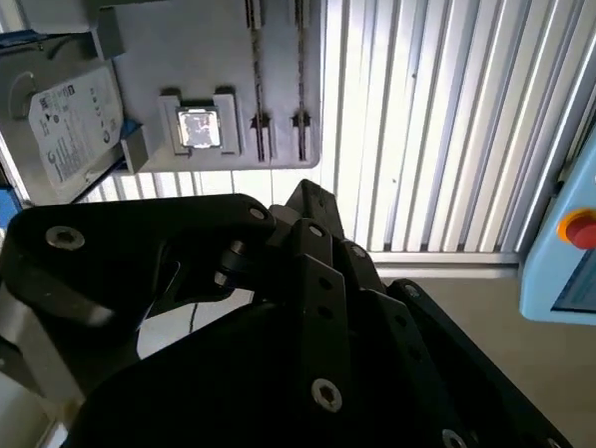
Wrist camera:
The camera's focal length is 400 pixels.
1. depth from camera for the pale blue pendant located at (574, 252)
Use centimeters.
I'd say 38.0 cm.
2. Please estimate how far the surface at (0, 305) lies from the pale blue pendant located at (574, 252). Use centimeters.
44.6 cm or so.
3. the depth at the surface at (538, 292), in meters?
Its depth is about 0.407 m.
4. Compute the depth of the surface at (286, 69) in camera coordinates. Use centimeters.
Somewhere near 32.4 cm.
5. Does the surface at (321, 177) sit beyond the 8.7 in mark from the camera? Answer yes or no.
Yes.
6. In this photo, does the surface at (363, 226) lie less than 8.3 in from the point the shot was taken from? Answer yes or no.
No.
